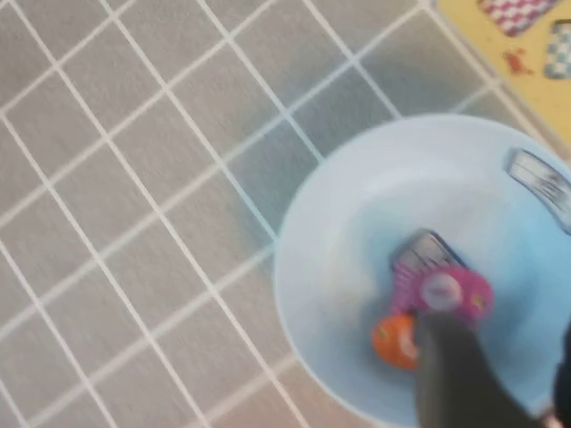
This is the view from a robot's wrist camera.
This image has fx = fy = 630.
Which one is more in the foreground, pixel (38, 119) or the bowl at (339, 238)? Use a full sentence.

Of pixel (38, 119) and the bowl at (339, 238), the lower depth value goes to the bowl at (339, 238).

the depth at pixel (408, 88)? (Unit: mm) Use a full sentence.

From where the picture was taken, pixel (408, 88) is about 290 millimeters away.

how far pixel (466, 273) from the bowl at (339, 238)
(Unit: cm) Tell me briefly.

Straight-line distance, pixel (466, 273) to the bowl at (339, 238): 5.6 centimeters.

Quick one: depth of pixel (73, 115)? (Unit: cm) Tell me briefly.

Pixel (73, 115) appears at a camera distance of 32.2 centimeters.

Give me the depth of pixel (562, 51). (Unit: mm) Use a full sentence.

From where the picture was taken, pixel (562, 51) is about 275 millimeters away.

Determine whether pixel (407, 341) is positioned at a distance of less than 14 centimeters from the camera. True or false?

False

